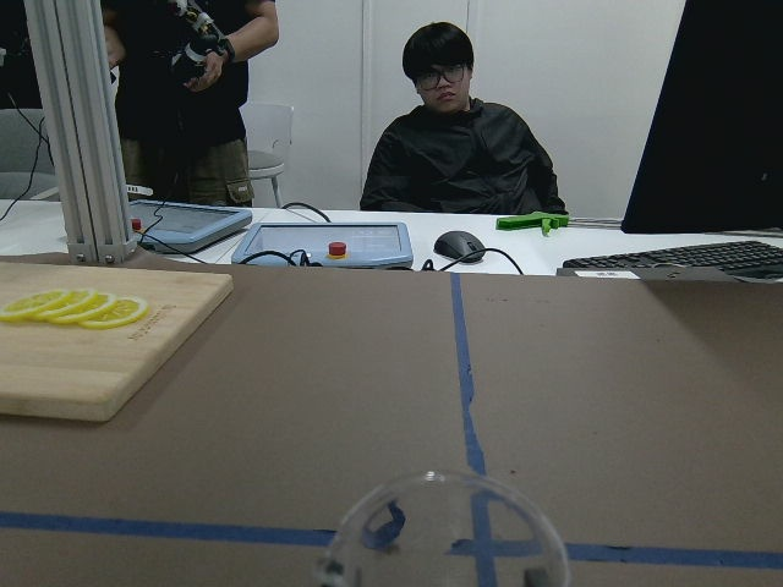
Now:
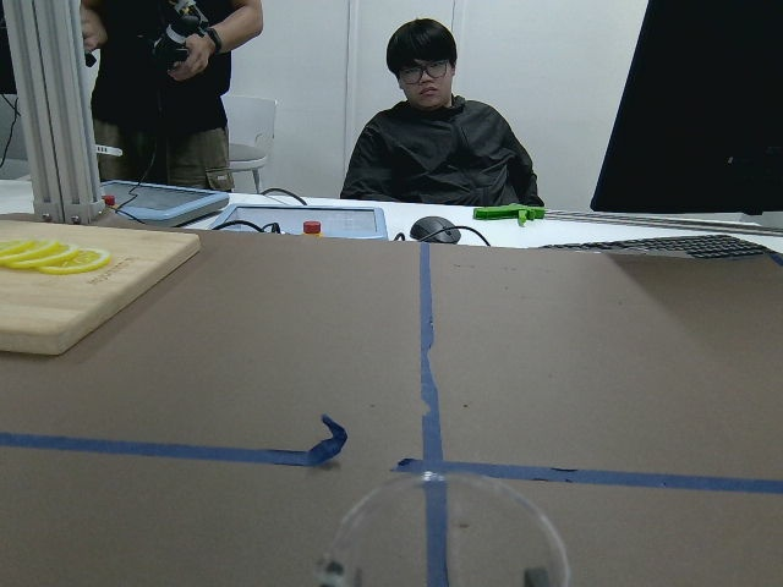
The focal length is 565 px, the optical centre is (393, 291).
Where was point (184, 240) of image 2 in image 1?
[217, 282]
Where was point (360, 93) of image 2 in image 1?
[376, 95]
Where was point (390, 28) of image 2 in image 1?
[406, 31]
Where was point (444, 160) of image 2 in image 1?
[464, 166]
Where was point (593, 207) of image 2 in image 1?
[624, 225]
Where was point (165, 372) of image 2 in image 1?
[212, 438]
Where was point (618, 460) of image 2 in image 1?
[672, 534]
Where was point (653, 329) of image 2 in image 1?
[695, 372]
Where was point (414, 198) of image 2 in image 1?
[434, 206]
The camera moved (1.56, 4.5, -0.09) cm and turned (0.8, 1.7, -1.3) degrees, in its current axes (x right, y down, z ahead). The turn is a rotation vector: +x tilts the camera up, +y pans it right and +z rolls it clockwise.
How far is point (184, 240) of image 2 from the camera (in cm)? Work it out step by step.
In image 1: (217, 282)
Lens distortion: small
Without the rotation = (217, 282) rotated by (-0.8, -1.7, 1.3) degrees = (199, 286)
Disparity in y = 286 - 240 = 46 px
Pixels from centre = 286 - 291 = -5 px
Depth = (focal length * move down - pixels from centre * move ahead) / disparity = (565 * 4.5 - (-5) * (-0.09)) / 46 = (2542.5 - 0.45) / 46 = 2542.05 / 46 = 55.3 cm
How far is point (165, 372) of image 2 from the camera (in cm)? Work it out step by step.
In image 1: (212, 438)
Lens distortion: small
Without the rotation = (212, 438) rotated by (-0.8, -1.7, 1.3) degrees = (189, 444)
Disparity in y = 444 - 372 = 72 px
Pixels from centre = 444 - 291 = 153 px
Depth = (focal length * move down - pixels from centre * move ahead) / disparity = (565 * 4.5 - 153 * (-0.09)) / 72 = (2542.5 - (-13.77)) / 72 = 2556.27 / 72 = 35.5 cm
